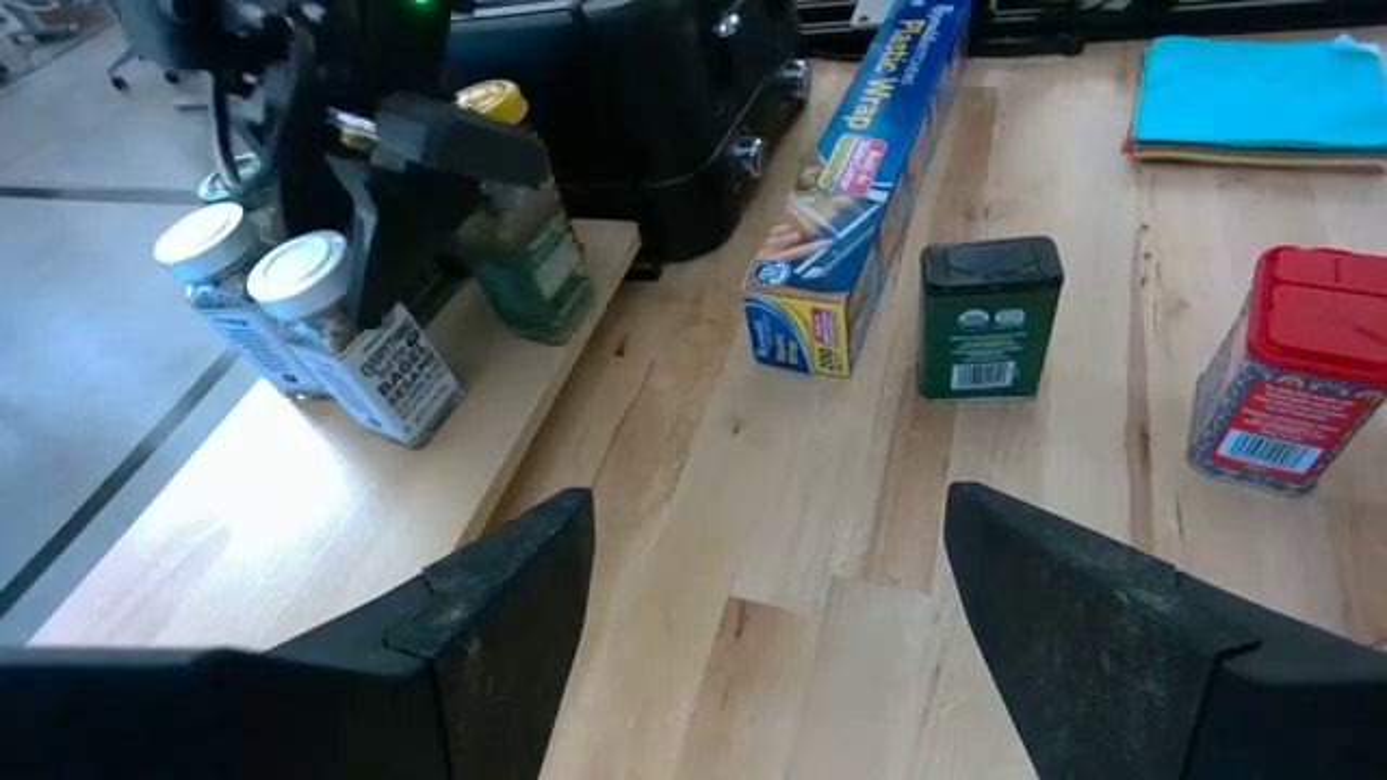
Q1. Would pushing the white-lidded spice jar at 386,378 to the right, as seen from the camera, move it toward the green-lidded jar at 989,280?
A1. yes

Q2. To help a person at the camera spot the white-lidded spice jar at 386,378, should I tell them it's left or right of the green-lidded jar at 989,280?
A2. left

